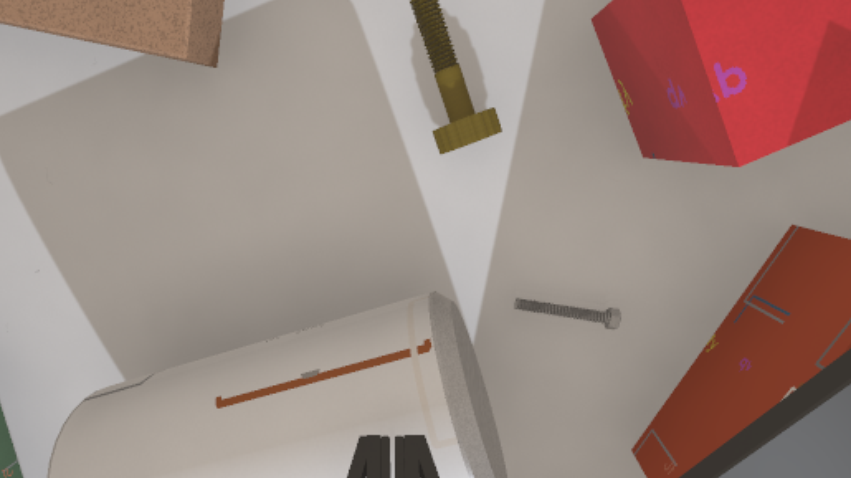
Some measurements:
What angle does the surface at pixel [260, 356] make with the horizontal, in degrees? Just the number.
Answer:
78
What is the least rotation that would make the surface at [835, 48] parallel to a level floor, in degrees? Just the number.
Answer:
0
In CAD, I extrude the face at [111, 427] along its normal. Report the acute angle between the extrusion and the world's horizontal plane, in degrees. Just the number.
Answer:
34
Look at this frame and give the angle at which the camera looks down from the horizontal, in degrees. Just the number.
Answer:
79
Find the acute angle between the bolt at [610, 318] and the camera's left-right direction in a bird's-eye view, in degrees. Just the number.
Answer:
8
